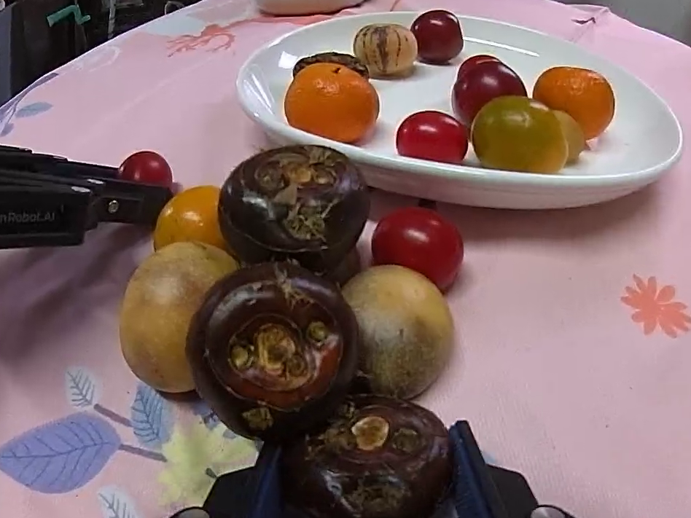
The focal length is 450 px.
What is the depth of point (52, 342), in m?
0.149
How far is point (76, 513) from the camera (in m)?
0.109
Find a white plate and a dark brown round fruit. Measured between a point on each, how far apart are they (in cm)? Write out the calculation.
White plate: at (639, 146), depth ~ 20.8 cm
Dark brown round fruit: at (372, 475), depth ~ 9.9 cm
Offset across the image ~ 20.2 cm
Depth offset = 20.8 - 9.9 = 10.9 cm
Straight-line distance = sqrt(offset across the image**2 + depth offset**2) = sqrt(20.2**2 + 10.9**2) = 23.0 cm
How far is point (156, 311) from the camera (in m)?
0.107
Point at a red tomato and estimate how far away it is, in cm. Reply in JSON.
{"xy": [433, 136], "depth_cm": 17.4}
